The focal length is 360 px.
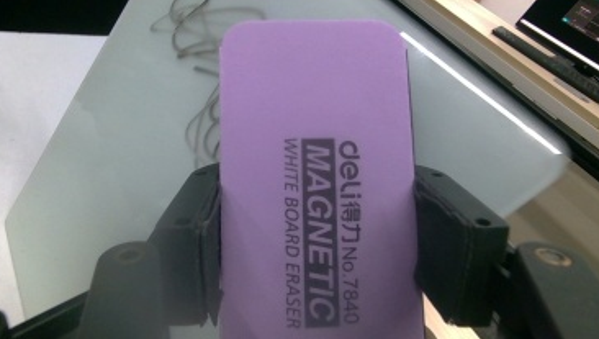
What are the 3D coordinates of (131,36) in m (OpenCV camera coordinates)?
(-0.096, -0.076, 0.199)

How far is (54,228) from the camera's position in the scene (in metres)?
0.230

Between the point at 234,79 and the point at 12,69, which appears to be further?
the point at 12,69

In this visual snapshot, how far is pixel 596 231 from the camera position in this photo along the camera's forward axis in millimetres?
1251

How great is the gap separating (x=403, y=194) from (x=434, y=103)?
0.048m

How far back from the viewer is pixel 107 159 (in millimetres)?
201

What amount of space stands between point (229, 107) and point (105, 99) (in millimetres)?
155

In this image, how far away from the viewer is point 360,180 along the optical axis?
0.088m

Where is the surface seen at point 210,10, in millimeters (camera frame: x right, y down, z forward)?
(-43, -77, 169)

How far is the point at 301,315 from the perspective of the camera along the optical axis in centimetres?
8.5

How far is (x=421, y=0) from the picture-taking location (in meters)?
1.381

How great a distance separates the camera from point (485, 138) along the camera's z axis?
0.375 ft

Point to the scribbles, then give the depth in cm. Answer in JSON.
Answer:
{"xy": [198, 46], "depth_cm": 17.1}

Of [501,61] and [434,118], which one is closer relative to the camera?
[434,118]

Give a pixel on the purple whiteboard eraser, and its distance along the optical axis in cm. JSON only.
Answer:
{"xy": [313, 194], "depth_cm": 8.8}

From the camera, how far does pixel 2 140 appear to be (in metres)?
0.327

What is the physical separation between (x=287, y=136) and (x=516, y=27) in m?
1.692

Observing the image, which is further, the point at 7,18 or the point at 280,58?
the point at 7,18

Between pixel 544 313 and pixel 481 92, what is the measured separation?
0.261ft
